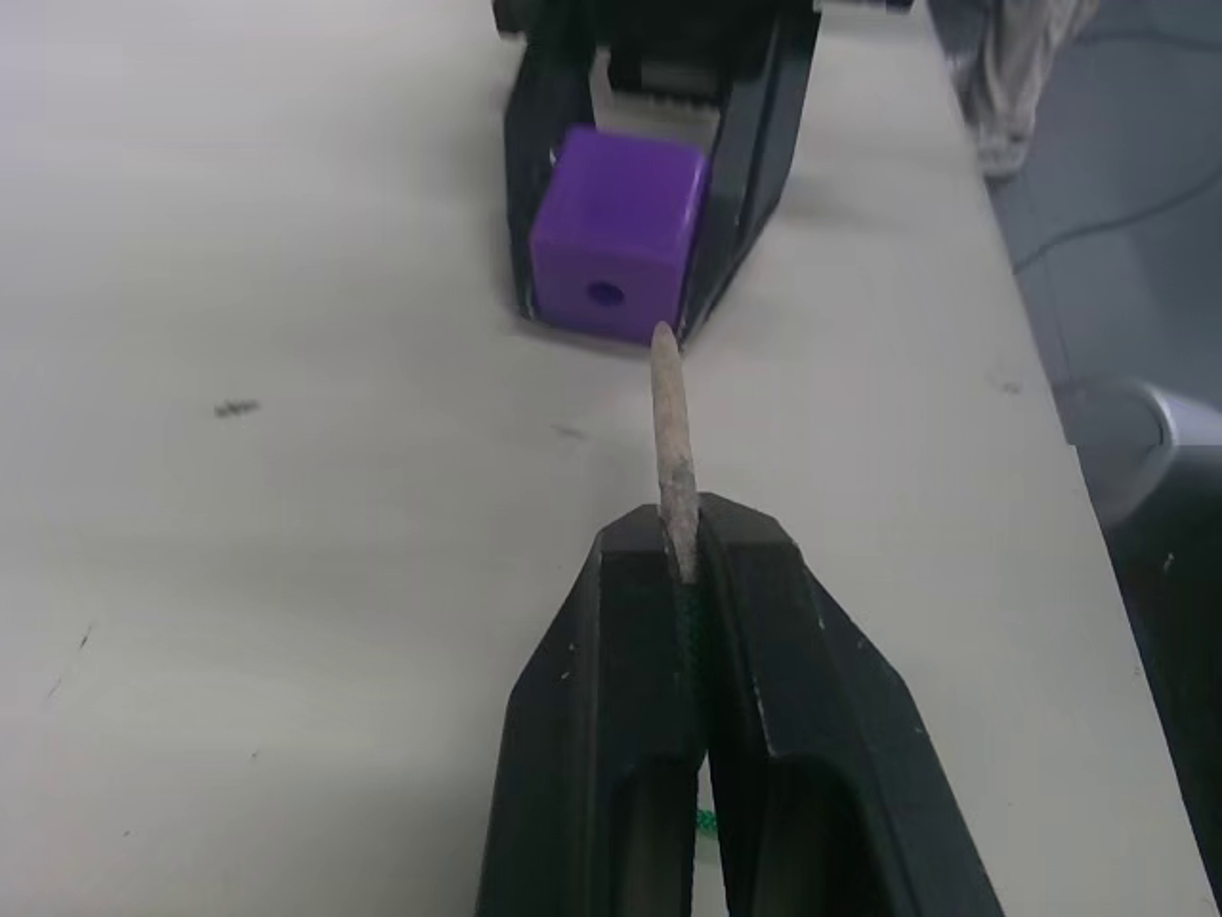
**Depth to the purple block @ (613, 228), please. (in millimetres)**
139 mm

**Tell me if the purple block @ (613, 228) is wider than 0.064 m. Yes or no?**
No

